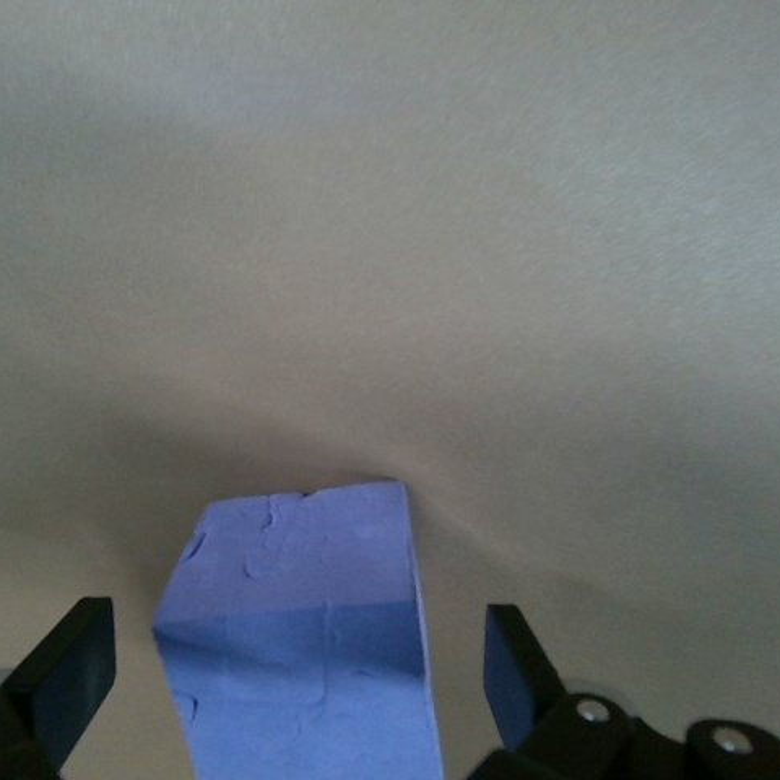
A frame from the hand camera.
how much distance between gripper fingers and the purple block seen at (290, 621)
3 centimeters.

